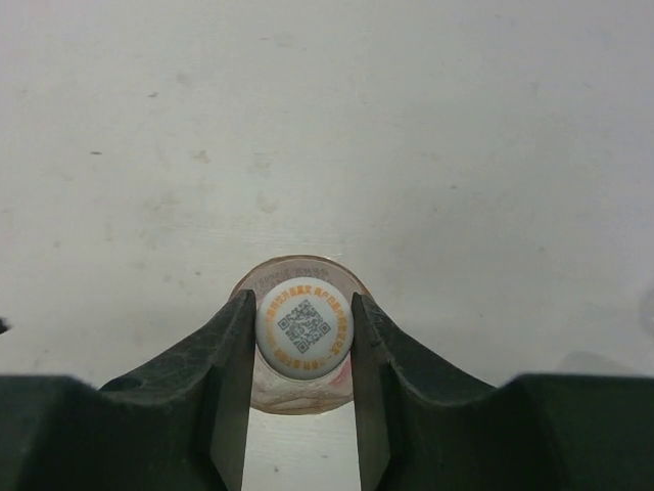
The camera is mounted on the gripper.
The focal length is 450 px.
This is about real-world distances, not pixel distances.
From the spot at [567, 192] to the spot at [355, 85] it is 247 mm.
Measured from the camera, the spot at [119, 360] is 459 mm away.
The camera sees the spot at [141, 152] at a depth of 489 mm.
The estimated distance from the spot at [141, 152] to the spot at [438, 276] is 350 mm.
The spot at [355, 85] has a depth from the camera of 485 mm.
The scene depth at the spot at [438, 276] is 452 mm.
Along the camera's viewing axis, the spot at [567, 192] is 456 mm out.
The spot at [561, 54] has a depth from the camera of 476 mm.
